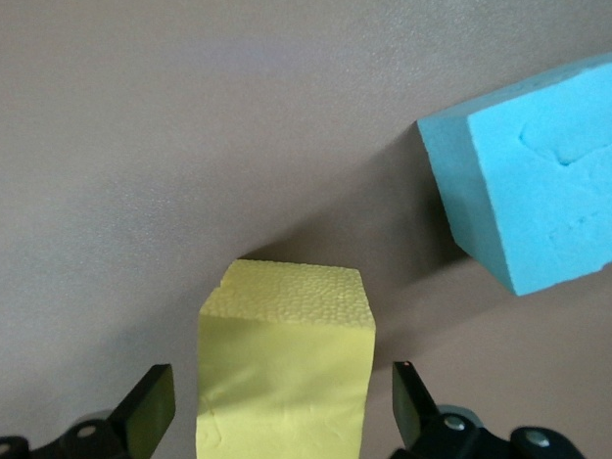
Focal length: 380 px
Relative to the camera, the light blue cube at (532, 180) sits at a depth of 11 centimeters.
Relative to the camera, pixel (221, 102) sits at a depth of 16 centimeters.
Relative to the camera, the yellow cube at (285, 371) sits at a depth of 13 centimeters.
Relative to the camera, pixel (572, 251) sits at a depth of 11 centimeters.
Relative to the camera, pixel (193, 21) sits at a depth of 15 centimeters.
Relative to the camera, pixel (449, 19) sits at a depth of 15 centimeters.
